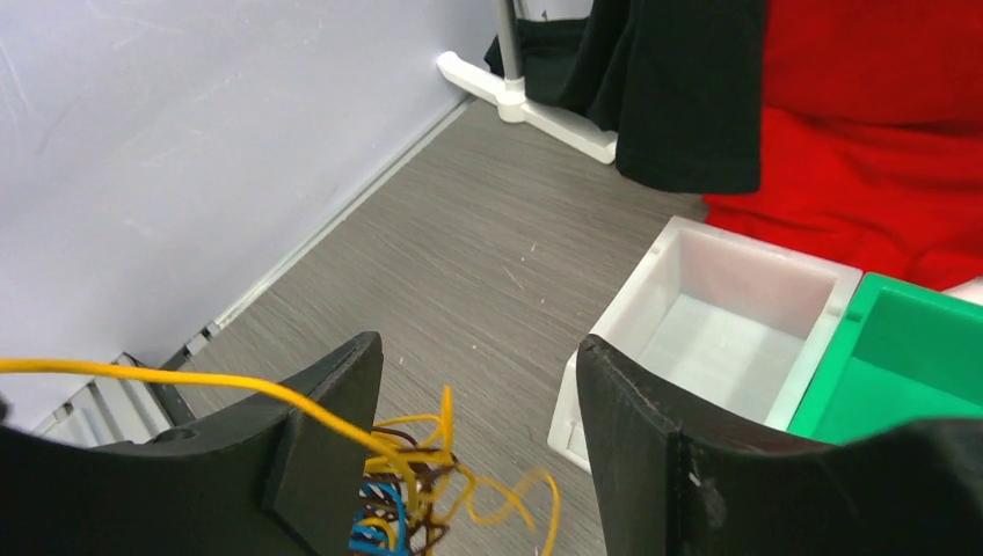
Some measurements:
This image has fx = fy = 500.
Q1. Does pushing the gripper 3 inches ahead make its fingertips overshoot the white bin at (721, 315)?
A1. no

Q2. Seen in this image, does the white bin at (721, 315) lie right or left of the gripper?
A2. right

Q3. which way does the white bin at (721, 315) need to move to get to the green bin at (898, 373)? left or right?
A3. right

